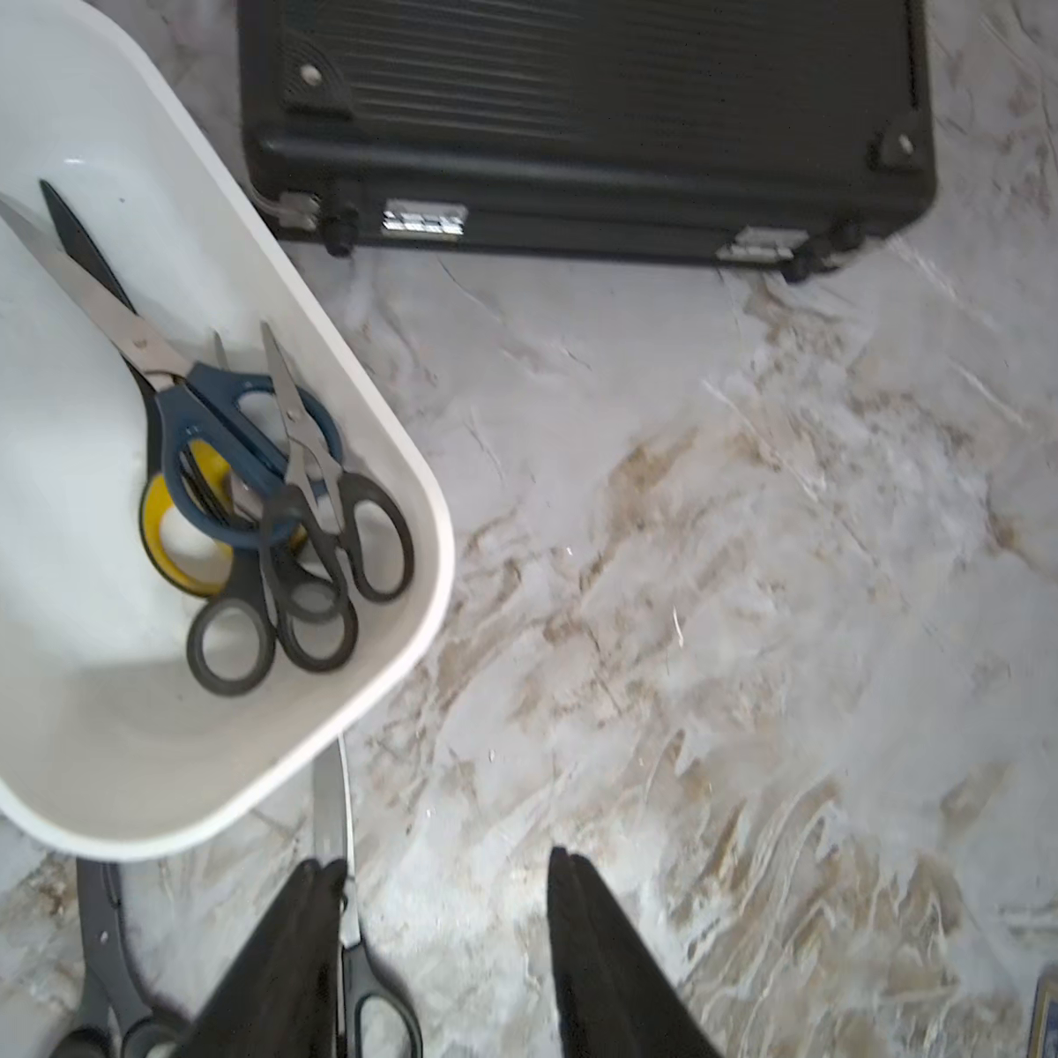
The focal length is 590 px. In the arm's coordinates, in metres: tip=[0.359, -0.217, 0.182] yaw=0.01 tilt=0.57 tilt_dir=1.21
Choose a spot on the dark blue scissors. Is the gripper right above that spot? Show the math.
Dark blue scissors: pixel (201, 391)
Where the gripper would land: (361, 691)
Offset right in the picture ~ -0.063 m
Offset up in the picture ~ 0.112 m
Picture right, in the arm's axes = (cos(yaw), sin(yaw)) = (cos(0.01), sin(0.01)) = (1.000, 0.010)
Picture up, in the arm's axes = (-sin(yaw), cos(yaw)) = (-0.010, 1.000)
Move = offset right * picture right + offset up * picture up = -0.063 * (1.000, 0.010) + 0.112 * (-0.010, 1.000) = (-0.064, 0.111) m
Target = tip + move = (0.359, -0.217) + (-0.064, 0.111) = (0.295, -0.106) m
Distance to move = sqrt((-0.064)**2 + 0.111**2) = 0.128 m
Lined up (within 0.02 m)? 0.128 >= 0.02, so no
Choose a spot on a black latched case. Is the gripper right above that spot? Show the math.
Black latched case: pixel (671, 130)
Where the gripper would land: (361, 691)
Offset right in the picture ~ 0.111 m
Offset up in the picture ~ 0.207 m
Picture right, in the arm's axes = (cos(yaw), sin(yaw)) = (cos(0.01), sin(0.01)) = (1.000, 0.010)
Picture up, in the arm's axes = (-sin(yaw), cos(yaw)) = (-0.010, 1.000)
Move = offset right * picture right + offset up * picture up = 0.111 * (1.000, 0.010) + 0.207 * (-0.010, 1.000) = (0.109, 0.208) m
Target = tip + move = (0.359, -0.217) + (0.109, 0.208) = (0.468, -0.009) m
Distance to move = sqrt(0.109**2 + 0.208**2) = 0.235 m
Lined up (within 0.02 m)? 0.235 >= 0.02, so no
